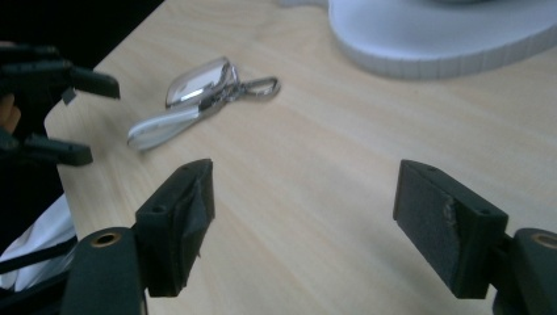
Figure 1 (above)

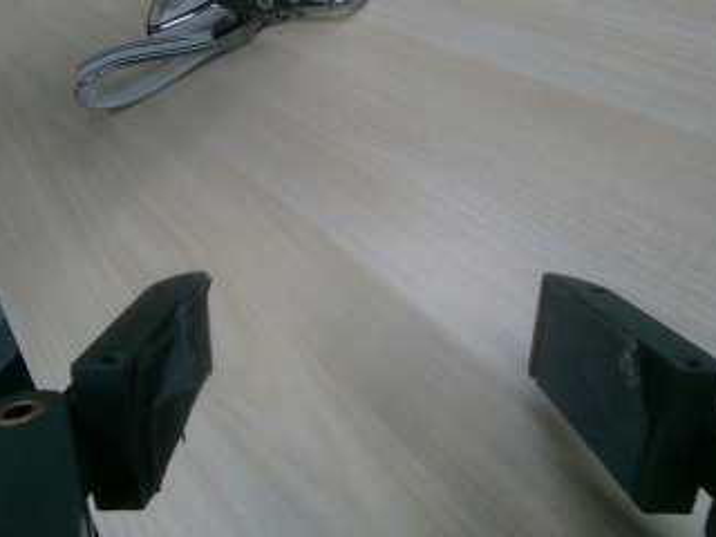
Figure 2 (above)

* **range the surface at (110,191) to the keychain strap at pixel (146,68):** 0.073 m
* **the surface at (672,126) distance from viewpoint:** 0.138 m
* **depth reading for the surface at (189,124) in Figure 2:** 0.211 m
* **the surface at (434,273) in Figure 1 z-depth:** 0.124 m
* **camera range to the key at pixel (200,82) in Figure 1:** 0.255 m
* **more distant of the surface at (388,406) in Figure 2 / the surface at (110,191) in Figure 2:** The surface at (110,191) in Figure 2
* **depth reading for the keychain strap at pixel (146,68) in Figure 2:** 0.239 m
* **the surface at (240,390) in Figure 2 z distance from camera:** 0.149 m
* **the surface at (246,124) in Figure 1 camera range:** 0.221 m
